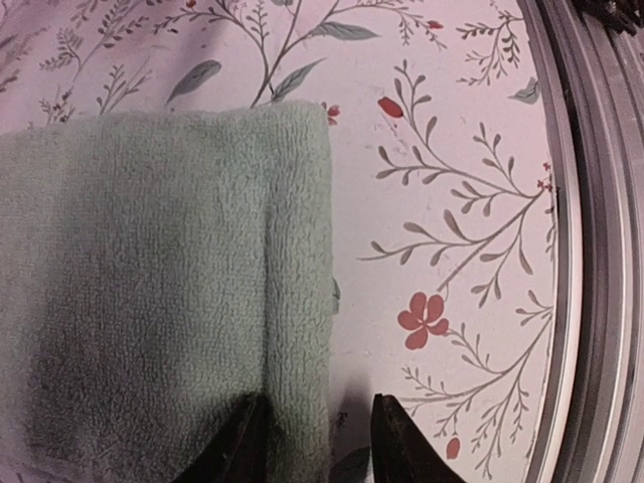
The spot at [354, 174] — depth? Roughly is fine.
12 cm
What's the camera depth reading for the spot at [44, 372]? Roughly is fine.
8 cm
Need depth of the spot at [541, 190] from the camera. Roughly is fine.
12 cm
